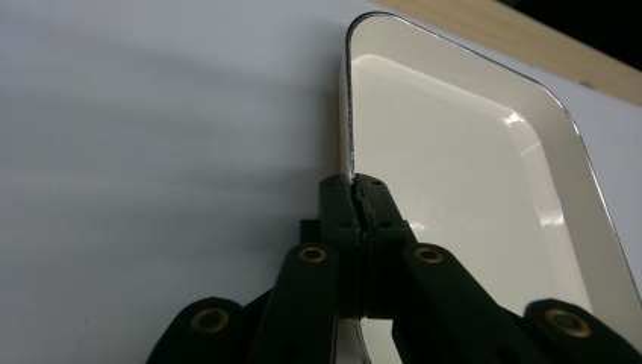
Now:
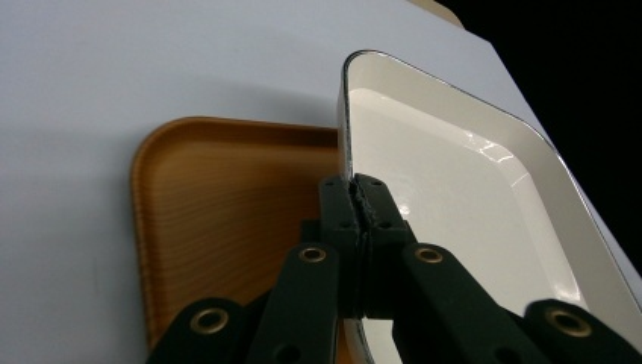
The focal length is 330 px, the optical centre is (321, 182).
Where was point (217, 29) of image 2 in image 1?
hidden
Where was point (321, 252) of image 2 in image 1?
on the gripper
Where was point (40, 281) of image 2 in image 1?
out of view
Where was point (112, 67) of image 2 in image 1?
out of view
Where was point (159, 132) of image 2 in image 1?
out of view
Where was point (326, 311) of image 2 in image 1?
on the gripper
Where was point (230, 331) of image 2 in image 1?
on the gripper
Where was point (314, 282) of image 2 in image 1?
on the gripper
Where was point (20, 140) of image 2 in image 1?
out of view
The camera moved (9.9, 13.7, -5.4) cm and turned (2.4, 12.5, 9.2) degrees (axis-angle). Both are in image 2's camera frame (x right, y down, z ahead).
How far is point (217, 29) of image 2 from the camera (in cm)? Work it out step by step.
In image 1: hidden, so can't triangulate
Estimated depth ≈ 21.1 cm
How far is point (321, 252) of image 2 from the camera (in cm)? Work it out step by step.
In image 1: it moves with the camera, so can't triangulate
Estimated depth ≈ 7.3 cm
